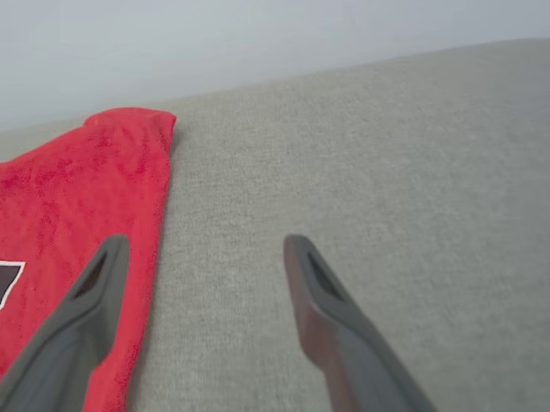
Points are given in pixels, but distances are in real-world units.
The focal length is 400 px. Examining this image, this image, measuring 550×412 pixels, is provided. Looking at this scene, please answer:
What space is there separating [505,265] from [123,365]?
189 mm

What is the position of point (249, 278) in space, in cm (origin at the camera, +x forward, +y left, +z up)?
(20.8, 1.4, -3.8)

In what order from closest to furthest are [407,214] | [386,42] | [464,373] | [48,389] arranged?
1. [48,389]
2. [464,373]
3. [407,214]
4. [386,42]

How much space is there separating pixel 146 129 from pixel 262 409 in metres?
0.203

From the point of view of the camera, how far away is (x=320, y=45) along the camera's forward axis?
51.1cm

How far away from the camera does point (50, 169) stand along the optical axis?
0.262 metres

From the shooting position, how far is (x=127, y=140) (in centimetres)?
27.3

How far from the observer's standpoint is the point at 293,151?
28.1 cm

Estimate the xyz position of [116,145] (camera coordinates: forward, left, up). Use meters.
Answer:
(0.272, 0.114, 0.045)

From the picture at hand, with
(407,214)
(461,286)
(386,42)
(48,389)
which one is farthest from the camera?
(386,42)

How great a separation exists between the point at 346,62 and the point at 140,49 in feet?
0.857

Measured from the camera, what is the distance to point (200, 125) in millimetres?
318

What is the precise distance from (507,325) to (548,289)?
3.0 centimetres

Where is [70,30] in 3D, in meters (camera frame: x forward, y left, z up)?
(0.449, 0.247, 0.216)

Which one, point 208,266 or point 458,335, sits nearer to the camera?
point 458,335

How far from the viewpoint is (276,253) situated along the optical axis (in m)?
0.219

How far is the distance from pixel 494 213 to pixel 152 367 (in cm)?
19.6

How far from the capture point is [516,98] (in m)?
0.310

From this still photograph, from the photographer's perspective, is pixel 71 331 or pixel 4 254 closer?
pixel 71 331

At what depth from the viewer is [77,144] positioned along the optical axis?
10.56 inches

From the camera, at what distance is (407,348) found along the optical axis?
0.597 feet

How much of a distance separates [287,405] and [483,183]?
0.170m

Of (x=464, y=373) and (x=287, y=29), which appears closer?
(x=464, y=373)
